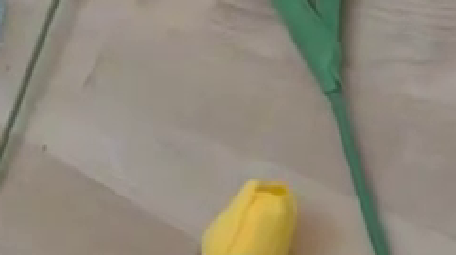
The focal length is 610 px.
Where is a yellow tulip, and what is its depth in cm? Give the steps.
Position in the image: (248, 237)
Edge pixels: (207, 230), (294, 230)
Size in pixels = 294 − 207 = 87 px
Actual size ≈ 3.4 cm
Distance from the camera = focal length × actual size ÷ size in pixels = 610 × 3.4 ÷ 87 = 23.8 cm
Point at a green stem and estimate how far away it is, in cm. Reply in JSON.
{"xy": [377, 237], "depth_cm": 23.4}
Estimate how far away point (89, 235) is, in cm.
33.1
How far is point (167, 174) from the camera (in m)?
0.31
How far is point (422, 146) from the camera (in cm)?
23.7
